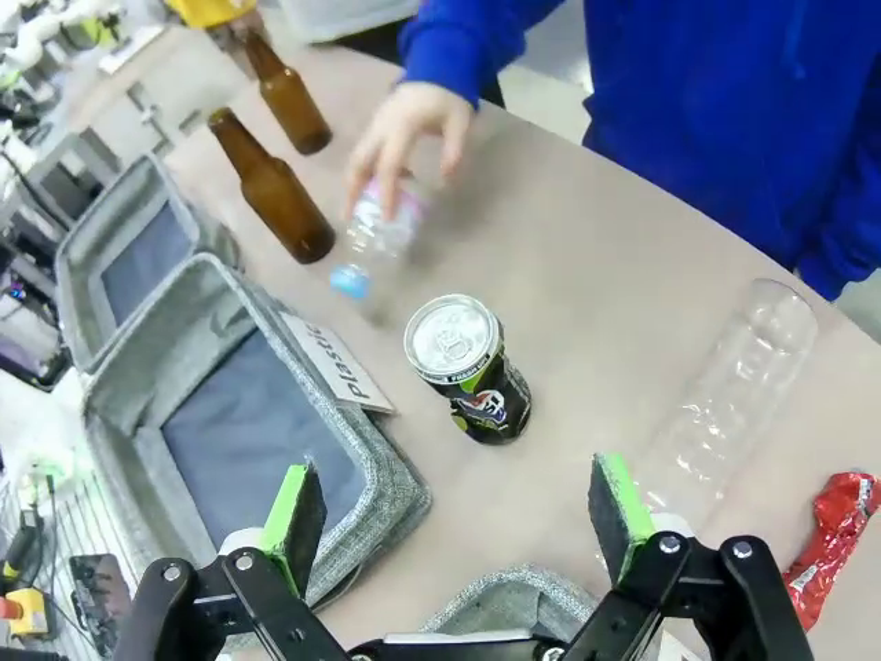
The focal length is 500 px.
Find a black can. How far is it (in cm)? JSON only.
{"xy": [454, 338], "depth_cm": 28.6}
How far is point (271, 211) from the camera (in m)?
0.45
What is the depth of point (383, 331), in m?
0.46
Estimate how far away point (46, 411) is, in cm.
61.4
